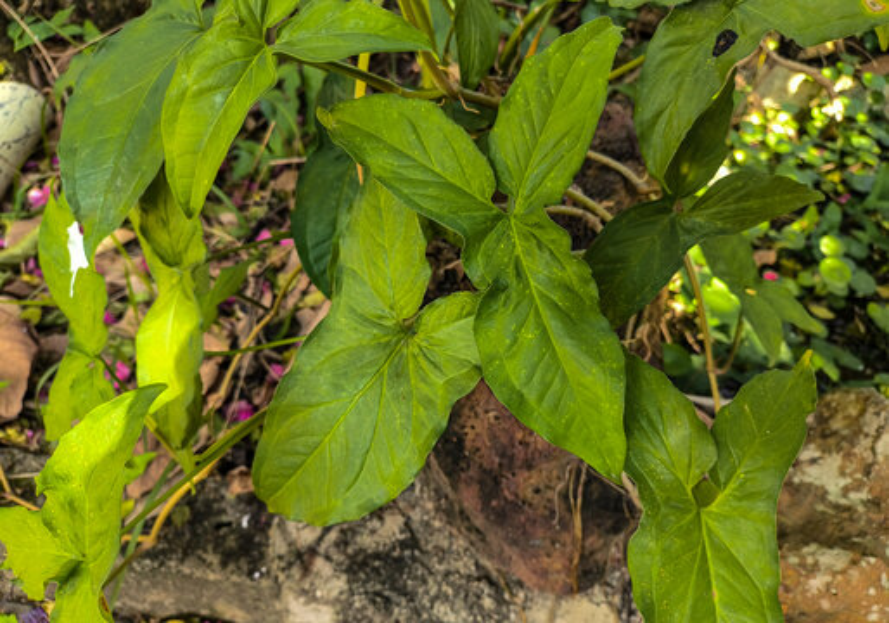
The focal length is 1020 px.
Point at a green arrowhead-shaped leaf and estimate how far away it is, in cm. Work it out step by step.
Position in the image: (367, 378)
Edge pixels: (315, 523), (415, 215)
Size in pixels = sqrt((415 - 315)^2 + (523 - 215)^2) = 324 px
True size: about 14.1 cm
Depth = focal length * true size / size in pixels = 1020 * 14.1 / 324 = 44.4 cm
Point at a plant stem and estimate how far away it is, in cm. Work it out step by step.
Position in the image: (704, 333)
Edge pixels: (687, 255), (718, 409)
Size in pixels = sqrt((718 - 687)^2 + (409 - 255)^2) = 157 px
True size: about 8.3 cm
Depth = focal length * true size / size in pixels = 1020 * 8.3 / 157 = 53.9 cm
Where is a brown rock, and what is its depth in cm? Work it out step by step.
Position in the image: (530, 499)
Edge pixels: (452, 414), (602, 577)
Size in pixels = sqrt((602 - 452)^2 + (577 - 414)^2) = 222 px
True size: about 12.0 cm
Depth = focal length * true size / size in pixels = 1020 * 12.0 / 222 = 55.1 cm
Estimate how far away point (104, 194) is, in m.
0.424
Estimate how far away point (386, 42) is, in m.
0.396
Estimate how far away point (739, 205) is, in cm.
44.7
